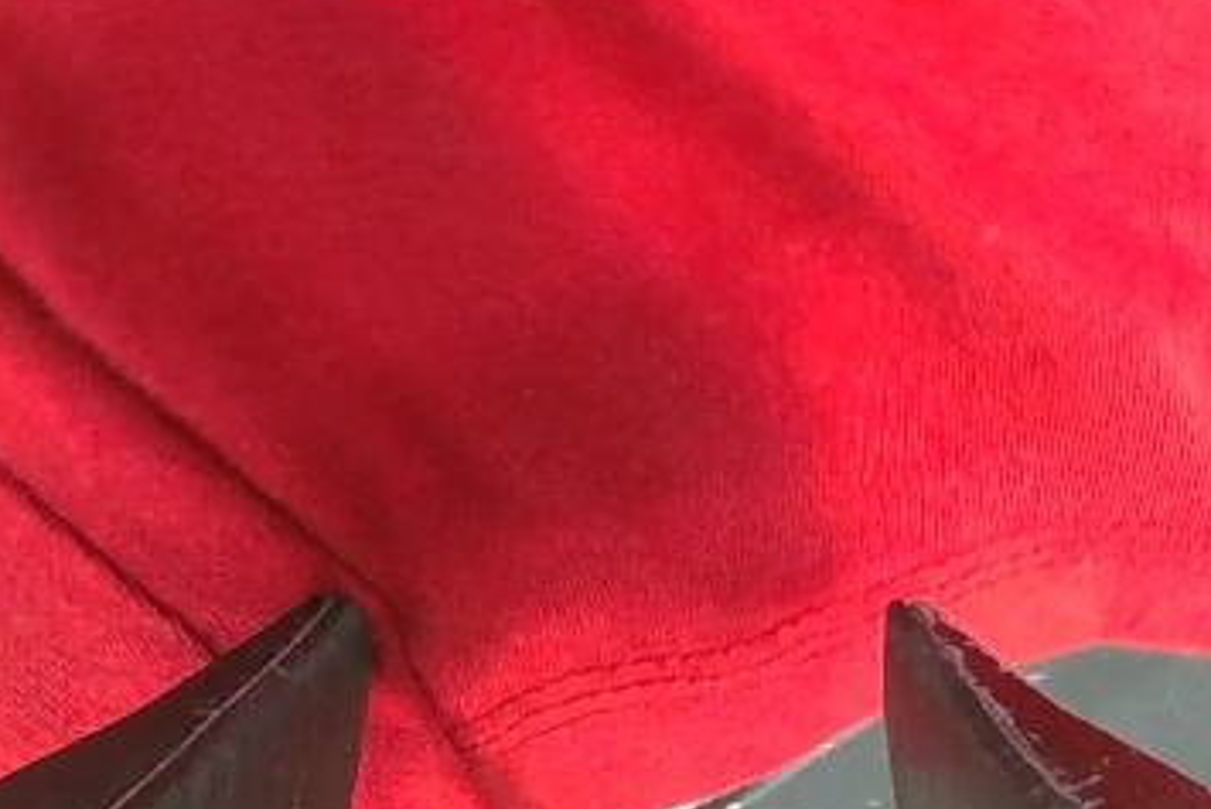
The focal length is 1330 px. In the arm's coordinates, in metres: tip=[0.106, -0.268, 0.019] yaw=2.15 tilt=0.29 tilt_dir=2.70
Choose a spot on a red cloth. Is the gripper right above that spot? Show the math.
Red cloth: pixel (639, 124)
Where the gripper would land: (621, 619)
Offset right in the image ≈ 0.005 m
Offset up in the image ≈ 0.054 m
Image right, in the arm's axes = (cos(yaw), sin(yaw)) = (cos(2.15), sin(2.15)) = (-0.547, 0.837)
Image up, in the arm's axes = (-sin(yaw), cos(yaw)) = (-0.837, -0.547)
Move = offset right × image right + offset up × image up = 0.005 × (-0.547, 0.837) + 0.054 × (-0.837, -0.547) = (-0.048, -0.025) m
Target = tip + move = (0.106, -0.268) + (-0.048, -0.025) = (0.058, -0.293) m
Distance to move = √((-0.048)² + (-0.025)²) = 0.054 m
Lined up (within 0.02 m)? 0.054 ≥ 0.02, so no
